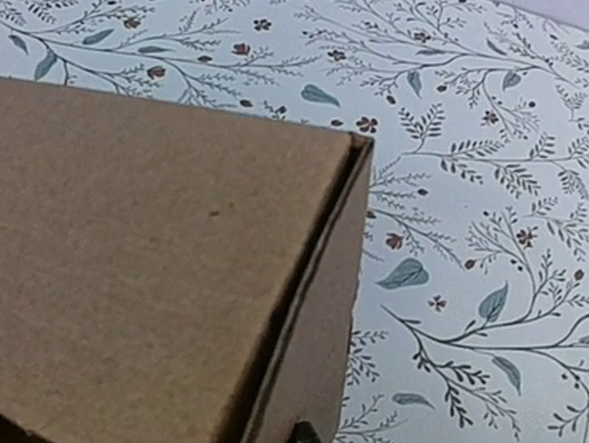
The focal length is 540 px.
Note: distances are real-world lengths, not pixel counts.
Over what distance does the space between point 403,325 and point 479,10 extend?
358mm

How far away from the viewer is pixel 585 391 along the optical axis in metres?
0.298

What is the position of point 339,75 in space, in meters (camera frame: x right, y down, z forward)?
(0.038, -0.117, 0.429)

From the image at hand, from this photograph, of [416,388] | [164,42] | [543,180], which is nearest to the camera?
[416,388]

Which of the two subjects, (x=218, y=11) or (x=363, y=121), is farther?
(x=218, y=11)

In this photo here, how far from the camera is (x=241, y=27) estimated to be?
453mm

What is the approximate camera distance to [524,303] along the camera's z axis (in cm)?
32.9

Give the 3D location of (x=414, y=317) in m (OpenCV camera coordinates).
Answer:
(0.072, 0.058, 0.319)

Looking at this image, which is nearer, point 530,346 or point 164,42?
point 530,346

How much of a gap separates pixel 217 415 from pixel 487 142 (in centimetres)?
38.6

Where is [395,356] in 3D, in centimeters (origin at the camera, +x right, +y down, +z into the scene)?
(5.8, 7.8, 30.4)

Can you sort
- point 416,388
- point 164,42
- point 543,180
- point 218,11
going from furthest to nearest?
point 218,11 → point 164,42 → point 543,180 → point 416,388

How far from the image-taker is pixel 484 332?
0.317 meters

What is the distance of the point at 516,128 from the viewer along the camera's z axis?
41.6cm

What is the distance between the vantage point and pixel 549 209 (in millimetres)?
373

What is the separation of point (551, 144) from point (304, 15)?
9.69 inches

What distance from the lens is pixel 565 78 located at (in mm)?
460

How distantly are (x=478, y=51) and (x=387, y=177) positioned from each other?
18.8 cm

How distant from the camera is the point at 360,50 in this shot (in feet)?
1.478

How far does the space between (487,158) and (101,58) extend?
32.3 cm

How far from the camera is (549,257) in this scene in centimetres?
35.0

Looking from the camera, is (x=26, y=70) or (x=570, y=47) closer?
(x=26, y=70)

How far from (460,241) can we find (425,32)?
22.3 cm
